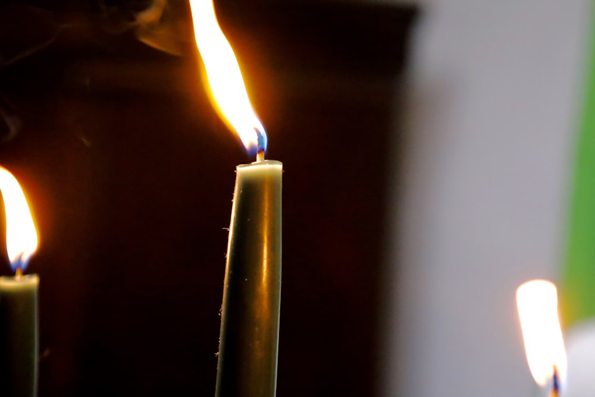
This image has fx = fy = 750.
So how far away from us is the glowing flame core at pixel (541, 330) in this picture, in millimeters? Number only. 257
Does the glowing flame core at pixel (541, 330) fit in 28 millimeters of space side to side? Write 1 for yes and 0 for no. 1
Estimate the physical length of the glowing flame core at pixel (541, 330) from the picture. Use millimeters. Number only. 35
